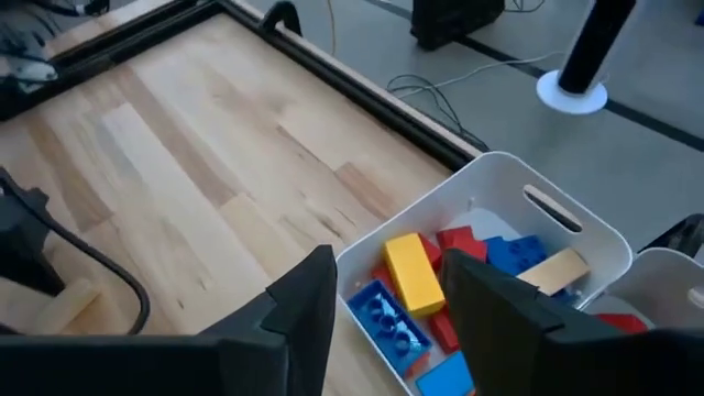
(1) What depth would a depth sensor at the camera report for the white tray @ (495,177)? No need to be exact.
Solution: 33 cm.
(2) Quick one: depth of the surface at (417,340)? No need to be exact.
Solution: 26 cm.
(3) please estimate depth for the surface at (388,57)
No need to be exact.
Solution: 192 cm.
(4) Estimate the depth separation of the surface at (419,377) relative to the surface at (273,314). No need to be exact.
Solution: 21 cm.
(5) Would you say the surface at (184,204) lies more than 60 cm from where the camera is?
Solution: No.
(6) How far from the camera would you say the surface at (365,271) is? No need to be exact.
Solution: 31 cm.
